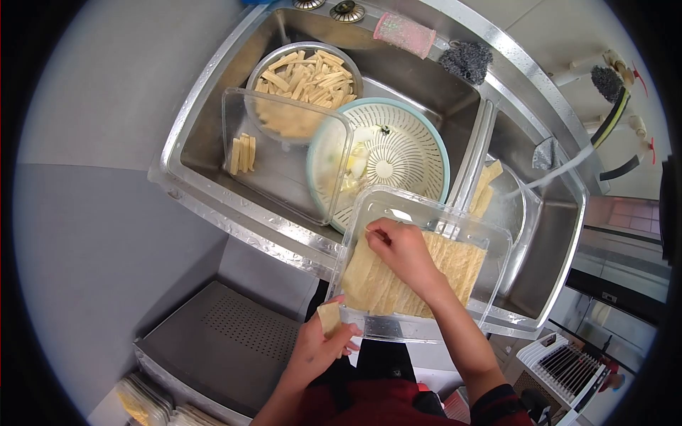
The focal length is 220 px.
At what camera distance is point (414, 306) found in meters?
0.354

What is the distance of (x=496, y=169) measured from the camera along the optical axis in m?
0.470

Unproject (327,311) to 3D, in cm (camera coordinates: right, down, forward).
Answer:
(-2.4, 13.0, 26.5)

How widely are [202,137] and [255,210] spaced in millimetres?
226

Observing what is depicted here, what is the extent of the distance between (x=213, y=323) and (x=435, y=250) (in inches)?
35.07

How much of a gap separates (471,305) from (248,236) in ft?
1.526

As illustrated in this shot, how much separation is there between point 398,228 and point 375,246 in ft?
0.145

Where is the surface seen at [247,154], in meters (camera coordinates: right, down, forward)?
(-0.237, -0.138, 0.478)

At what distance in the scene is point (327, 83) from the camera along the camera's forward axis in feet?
1.471

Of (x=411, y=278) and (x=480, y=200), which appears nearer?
(x=411, y=278)

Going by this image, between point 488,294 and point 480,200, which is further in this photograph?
point 488,294

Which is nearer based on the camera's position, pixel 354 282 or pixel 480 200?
pixel 354 282

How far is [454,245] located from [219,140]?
1.840 ft

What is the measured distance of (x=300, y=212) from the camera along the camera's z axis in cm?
45.9

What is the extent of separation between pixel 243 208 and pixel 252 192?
15.0cm

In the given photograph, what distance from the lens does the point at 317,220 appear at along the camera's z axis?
1.469ft

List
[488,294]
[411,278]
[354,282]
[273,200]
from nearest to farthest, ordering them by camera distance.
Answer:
1. [411,278]
2. [354,282]
3. [273,200]
4. [488,294]

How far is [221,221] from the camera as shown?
0.331m

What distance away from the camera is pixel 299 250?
0.348m

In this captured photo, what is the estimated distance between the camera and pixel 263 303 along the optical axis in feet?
3.406

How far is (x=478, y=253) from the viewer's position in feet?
1.162

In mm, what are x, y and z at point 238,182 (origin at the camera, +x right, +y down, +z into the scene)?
(-264, -72, 491)

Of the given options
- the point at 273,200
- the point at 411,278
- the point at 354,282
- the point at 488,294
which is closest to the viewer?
the point at 411,278
